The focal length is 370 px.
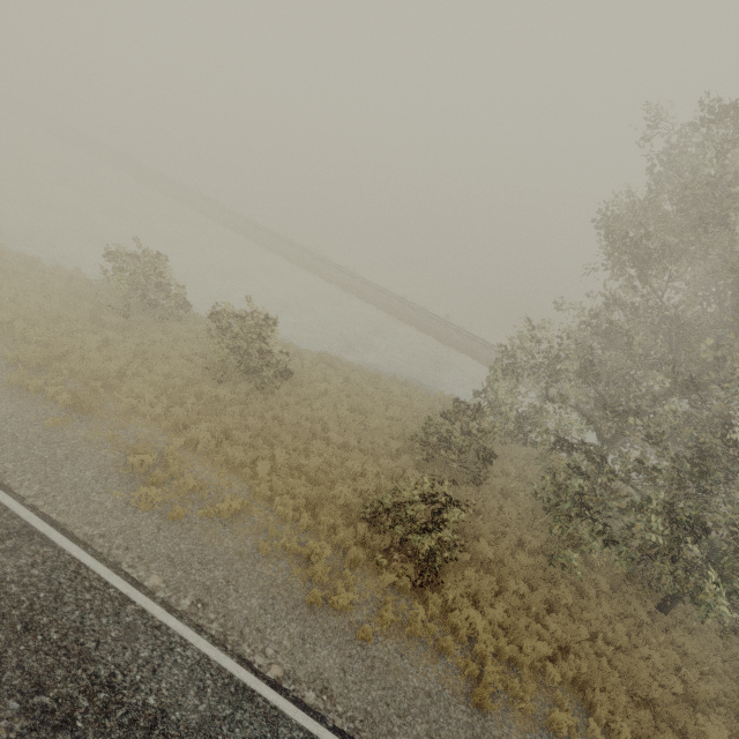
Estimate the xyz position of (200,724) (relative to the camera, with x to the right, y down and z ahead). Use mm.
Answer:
(-2656, 5574, 5801)

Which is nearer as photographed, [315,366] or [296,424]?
[296,424]

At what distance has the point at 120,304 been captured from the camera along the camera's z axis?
15477mm

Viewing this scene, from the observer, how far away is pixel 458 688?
8000 millimetres

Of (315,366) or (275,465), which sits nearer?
(275,465)

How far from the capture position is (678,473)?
356 inches

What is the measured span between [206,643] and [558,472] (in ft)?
32.5

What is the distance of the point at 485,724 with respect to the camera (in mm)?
7609

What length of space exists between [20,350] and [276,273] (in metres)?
21.4

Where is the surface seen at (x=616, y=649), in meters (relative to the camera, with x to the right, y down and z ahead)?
(7.25, 8.24, 10.87)

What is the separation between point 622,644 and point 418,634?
22.2 feet

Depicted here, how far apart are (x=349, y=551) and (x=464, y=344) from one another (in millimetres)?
25351

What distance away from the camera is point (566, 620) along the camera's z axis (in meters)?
10.7

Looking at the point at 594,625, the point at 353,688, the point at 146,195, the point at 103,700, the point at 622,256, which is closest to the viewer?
the point at 103,700

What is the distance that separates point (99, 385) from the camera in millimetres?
11180

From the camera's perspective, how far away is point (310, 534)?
989cm

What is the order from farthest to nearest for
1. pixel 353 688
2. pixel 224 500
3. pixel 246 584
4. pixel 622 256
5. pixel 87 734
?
1. pixel 622 256
2. pixel 224 500
3. pixel 246 584
4. pixel 353 688
5. pixel 87 734

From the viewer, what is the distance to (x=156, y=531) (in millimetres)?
8297

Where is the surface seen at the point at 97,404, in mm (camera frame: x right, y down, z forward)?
(-7446, 964, 10117)

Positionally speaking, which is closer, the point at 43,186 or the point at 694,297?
the point at 694,297
